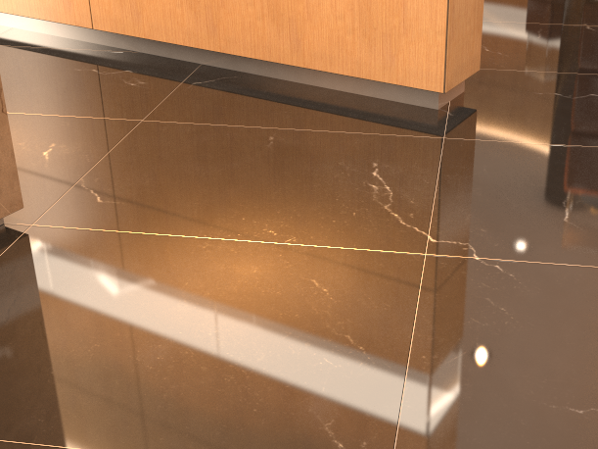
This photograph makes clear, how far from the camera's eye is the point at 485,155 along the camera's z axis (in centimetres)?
345

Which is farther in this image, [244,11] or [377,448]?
[244,11]

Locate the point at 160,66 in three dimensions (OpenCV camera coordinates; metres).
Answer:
(-0.73, -0.83, 4.60)

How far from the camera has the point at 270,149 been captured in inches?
140

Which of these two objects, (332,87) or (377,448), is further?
(332,87)

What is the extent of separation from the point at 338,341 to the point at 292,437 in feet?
1.28

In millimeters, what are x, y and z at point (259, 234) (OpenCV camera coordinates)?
(-129, 33, 2915)

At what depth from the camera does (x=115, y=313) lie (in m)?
2.53

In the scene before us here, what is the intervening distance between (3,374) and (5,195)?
0.83m

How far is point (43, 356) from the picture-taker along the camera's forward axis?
2.36 meters

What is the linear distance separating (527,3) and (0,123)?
398cm

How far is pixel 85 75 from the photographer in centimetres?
447

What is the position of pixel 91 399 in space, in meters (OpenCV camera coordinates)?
(-0.50, 0.42, 2.19)

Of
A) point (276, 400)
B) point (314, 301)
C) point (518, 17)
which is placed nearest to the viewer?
point (276, 400)

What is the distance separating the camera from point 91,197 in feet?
10.5

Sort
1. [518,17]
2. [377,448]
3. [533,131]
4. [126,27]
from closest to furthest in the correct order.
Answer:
[377,448]
[533,131]
[126,27]
[518,17]

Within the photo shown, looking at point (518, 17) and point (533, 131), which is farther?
point (518, 17)

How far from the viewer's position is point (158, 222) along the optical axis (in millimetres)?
3019

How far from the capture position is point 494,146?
353 cm

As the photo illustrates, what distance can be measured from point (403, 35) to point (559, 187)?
108 cm

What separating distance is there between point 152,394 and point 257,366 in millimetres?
272

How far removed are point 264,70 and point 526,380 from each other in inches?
103

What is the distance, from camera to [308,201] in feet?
10.3
